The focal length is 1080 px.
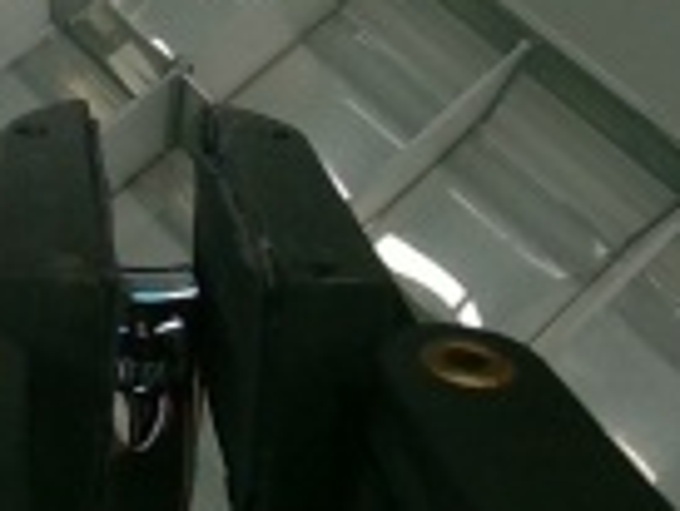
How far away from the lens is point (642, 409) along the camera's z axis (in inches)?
10.92

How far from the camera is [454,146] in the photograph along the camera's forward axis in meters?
0.29

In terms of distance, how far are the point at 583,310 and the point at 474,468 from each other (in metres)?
0.20

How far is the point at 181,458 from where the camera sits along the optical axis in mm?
92

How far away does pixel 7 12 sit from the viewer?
0.843 feet

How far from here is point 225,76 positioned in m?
0.27

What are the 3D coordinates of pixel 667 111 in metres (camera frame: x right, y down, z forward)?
(0.080, -0.038, 0.301)

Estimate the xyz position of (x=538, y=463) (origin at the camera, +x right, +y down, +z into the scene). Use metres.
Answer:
(0.010, 0.011, 0.064)

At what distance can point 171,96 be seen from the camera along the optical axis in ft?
0.81

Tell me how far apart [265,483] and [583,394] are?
0.677ft

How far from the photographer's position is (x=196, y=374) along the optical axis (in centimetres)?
9.0

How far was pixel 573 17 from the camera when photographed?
1.005ft

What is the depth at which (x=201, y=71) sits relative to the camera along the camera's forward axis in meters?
0.26

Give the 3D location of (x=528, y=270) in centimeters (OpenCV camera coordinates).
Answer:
(4.3, 0.3, 28.4)

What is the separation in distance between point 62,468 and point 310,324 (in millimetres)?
20
